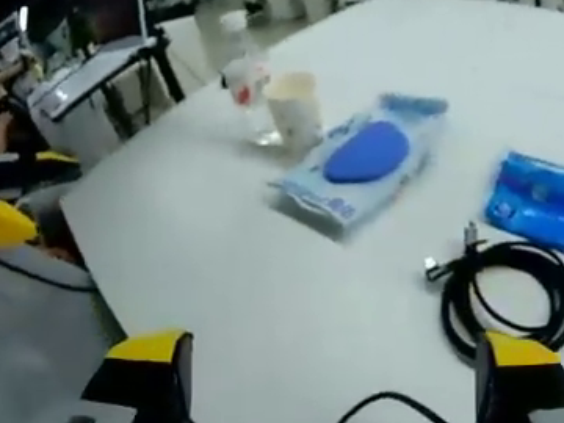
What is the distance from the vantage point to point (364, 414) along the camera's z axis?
18.7cm

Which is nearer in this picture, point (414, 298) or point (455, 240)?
point (414, 298)

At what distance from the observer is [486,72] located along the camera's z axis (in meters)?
0.430

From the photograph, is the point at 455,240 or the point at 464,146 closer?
the point at 455,240

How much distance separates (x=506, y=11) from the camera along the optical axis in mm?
642

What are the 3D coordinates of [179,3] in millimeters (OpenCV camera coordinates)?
(-1698, -3115, 4215)

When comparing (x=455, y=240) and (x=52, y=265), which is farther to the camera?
(x=52, y=265)

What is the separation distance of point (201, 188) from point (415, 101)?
291 millimetres

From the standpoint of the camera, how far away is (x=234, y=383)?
9.02 inches

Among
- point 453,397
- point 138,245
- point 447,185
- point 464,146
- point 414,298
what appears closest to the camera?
point 453,397

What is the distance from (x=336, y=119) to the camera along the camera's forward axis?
1.440 feet

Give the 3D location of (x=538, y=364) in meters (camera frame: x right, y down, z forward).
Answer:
(0.068, 0.045, 0.064)

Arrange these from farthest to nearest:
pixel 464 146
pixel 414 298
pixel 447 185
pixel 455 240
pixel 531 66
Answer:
pixel 531 66 > pixel 464 146 > pixel 447 185 > pixel 455 240 > pixel 414 298

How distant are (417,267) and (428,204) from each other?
0.237 feet

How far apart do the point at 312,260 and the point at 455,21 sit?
2.413 ft

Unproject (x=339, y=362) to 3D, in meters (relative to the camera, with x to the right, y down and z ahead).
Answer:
(0.038, 0.110, 0.219)

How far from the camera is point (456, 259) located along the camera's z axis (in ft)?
0.746

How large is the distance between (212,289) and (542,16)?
1.027m

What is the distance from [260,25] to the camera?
3991 millimetres

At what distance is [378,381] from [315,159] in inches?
9.78

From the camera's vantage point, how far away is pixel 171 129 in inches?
22.67

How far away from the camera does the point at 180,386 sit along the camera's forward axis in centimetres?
8.9

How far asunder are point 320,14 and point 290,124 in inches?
139.33
